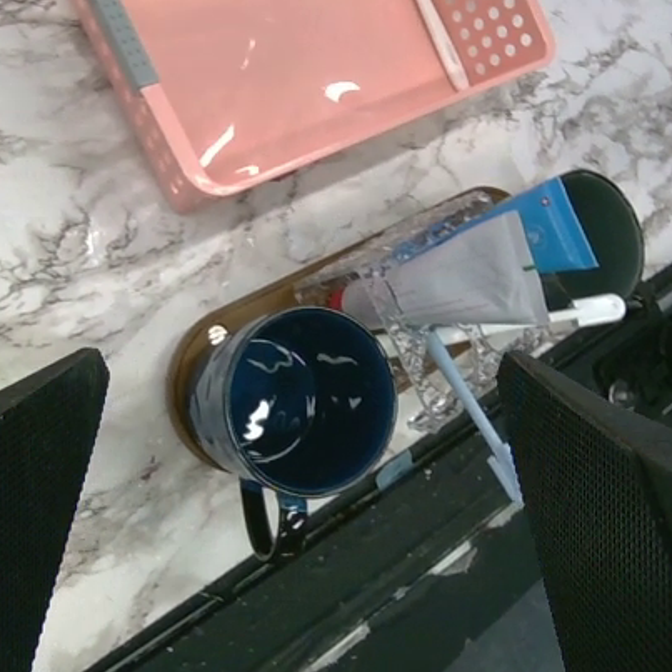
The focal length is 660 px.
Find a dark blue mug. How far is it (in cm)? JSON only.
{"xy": [294, 397], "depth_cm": 37.7}
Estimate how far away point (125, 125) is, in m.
0.40
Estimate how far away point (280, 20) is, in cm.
45.5
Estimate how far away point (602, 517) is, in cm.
9.6
